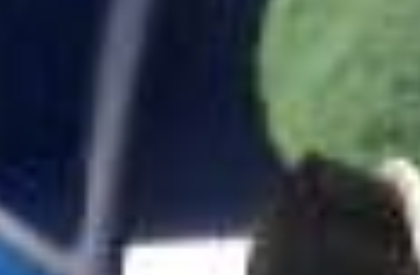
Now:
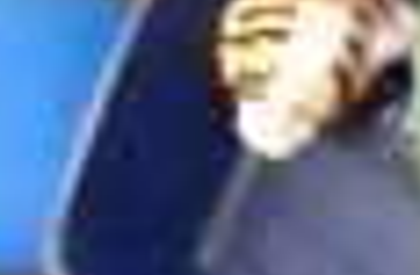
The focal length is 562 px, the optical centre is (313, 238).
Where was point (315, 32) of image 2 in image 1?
moved
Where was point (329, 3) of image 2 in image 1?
moved
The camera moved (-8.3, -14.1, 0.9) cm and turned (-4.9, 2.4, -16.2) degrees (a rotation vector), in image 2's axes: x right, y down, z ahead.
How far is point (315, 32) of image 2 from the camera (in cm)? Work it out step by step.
Match in image 1: it moved, so can't triangulate
Depth by eye ≈ 20.7 cm
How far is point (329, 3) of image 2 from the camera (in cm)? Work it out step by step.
Match in image 1: it moved, so can't triangulate
Depth by eye ≈ 20.4 cm
